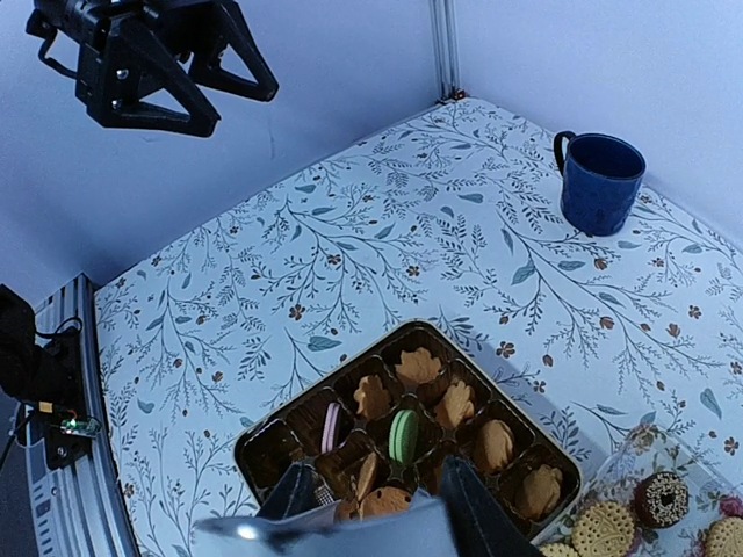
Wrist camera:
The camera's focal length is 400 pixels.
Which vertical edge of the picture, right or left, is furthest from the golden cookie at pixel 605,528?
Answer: left
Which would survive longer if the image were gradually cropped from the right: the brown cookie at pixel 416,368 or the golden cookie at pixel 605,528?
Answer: the brown cookie
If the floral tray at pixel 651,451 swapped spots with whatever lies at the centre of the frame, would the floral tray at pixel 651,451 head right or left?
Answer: left
